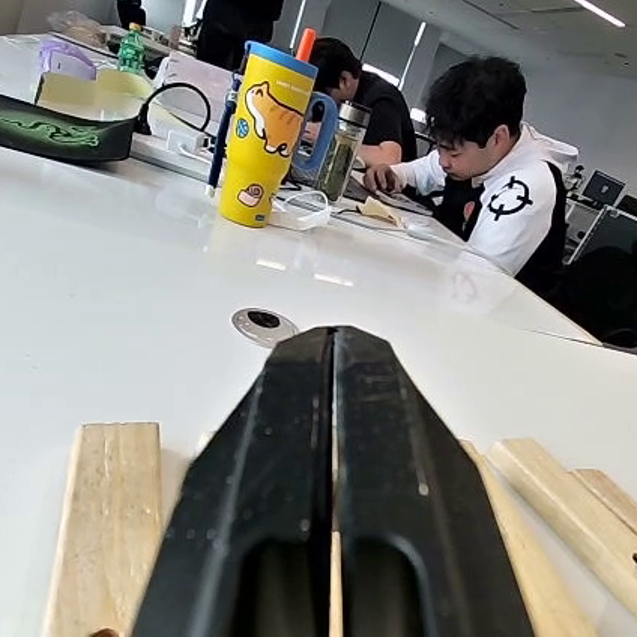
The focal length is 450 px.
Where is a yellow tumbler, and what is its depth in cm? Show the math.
Position in the image: (277, 96)
Endpoints: (262, 226), (297, 58)
Apparent size = sqrt((297 - 262)^2 + (226 - 58)^2) = 172 px
Physical size: about 20.3 cm
Depth = focal length * physical size / apparent size = 450 * 20.3 / 172 = 53.1 cm
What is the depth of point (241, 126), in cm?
55.1
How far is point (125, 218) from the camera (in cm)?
47.7
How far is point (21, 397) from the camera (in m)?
0.230
